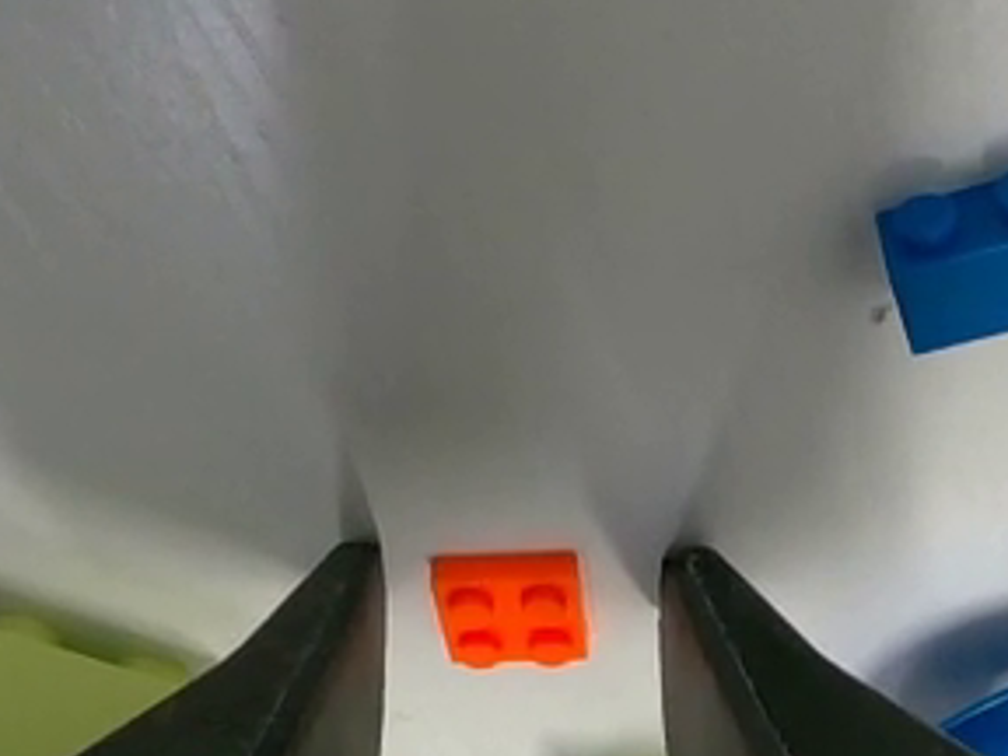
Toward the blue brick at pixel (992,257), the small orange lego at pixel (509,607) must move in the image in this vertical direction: up.
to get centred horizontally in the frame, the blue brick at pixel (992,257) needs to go left.
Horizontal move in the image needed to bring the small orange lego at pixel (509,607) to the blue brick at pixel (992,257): right.
